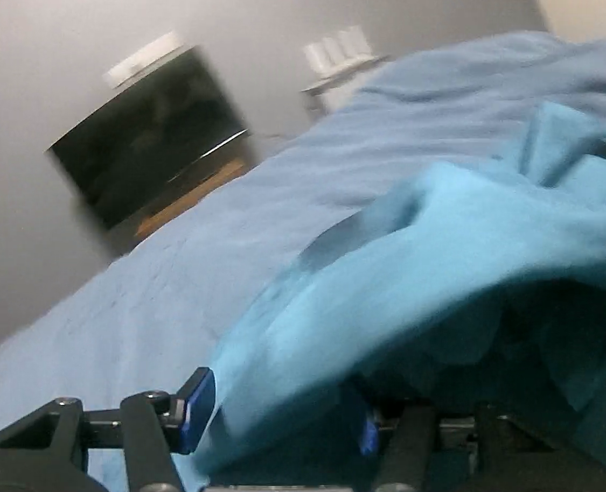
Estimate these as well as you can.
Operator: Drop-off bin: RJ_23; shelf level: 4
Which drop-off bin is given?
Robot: RJ_23
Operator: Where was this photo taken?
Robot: It looks like a bedroom with grey walls.
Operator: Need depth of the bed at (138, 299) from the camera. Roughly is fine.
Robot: 61 centimetres
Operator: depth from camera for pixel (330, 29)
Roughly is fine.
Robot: 174 centimetres
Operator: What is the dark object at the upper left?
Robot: A flat screen, likely a TV
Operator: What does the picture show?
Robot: A black gripper is at a piece of teal cloth on a blue-covered bed, with a dark flat screen and a grey wall behind.
